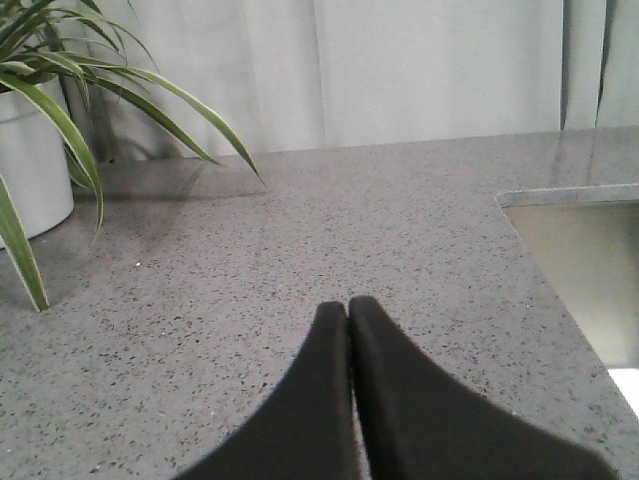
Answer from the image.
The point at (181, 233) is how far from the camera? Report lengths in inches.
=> about 16.5in
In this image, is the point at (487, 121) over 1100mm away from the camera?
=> nope
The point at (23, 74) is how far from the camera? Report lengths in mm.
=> about 381mm
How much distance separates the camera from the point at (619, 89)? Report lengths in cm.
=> about 56.1cm
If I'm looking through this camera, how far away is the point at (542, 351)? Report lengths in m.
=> about 0.257m
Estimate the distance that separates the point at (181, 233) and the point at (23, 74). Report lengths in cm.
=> about 17.1cm
